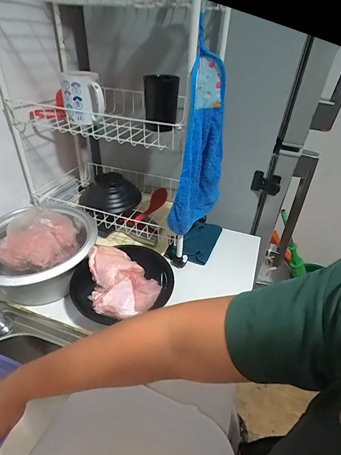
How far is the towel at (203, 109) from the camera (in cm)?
50.9
